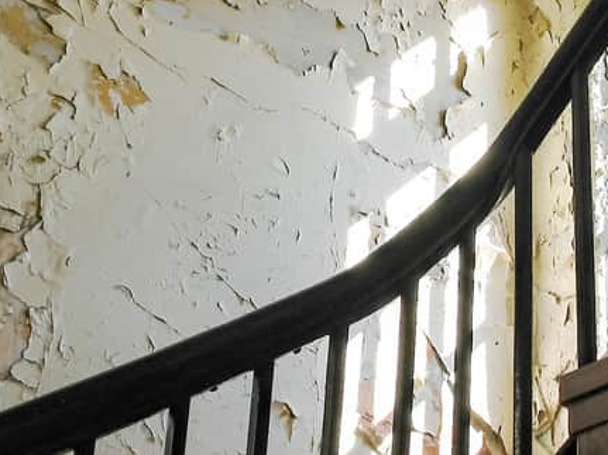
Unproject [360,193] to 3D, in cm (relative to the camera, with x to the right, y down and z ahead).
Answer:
(17, -10, 361)

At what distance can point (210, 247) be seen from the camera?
10.9ft

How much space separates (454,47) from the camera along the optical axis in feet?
13.2

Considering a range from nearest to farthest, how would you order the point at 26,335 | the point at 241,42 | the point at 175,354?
the point at 175,354 < the point at 26,335 < the point at 241,42

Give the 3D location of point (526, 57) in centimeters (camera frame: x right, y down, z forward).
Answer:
(75, -58, 415)

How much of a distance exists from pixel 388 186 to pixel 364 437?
2.49 ft

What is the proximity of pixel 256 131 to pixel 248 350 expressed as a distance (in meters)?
2.02

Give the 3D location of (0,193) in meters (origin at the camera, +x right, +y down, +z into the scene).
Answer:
(-0.75, -0.08, 3.06)

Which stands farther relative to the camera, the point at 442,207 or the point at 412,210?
the point at 412,210

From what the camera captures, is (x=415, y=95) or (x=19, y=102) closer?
(x=19, y=102)

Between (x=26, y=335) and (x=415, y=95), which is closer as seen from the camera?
(x=26, y=335)

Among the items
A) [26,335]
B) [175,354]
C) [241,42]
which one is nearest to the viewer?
[175,354]

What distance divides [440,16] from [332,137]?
0.68 meters

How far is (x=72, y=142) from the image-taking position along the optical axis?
10.5 feet

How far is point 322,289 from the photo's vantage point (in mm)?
1596

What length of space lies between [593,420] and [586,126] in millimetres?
448

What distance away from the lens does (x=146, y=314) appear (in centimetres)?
316

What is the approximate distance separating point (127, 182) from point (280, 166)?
47cm

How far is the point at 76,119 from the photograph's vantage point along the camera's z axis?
127 inches

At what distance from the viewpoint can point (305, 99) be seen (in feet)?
11.8

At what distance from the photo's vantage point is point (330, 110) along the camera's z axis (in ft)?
12.0

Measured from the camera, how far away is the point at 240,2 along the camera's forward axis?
3.60m

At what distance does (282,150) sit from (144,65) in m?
0.46
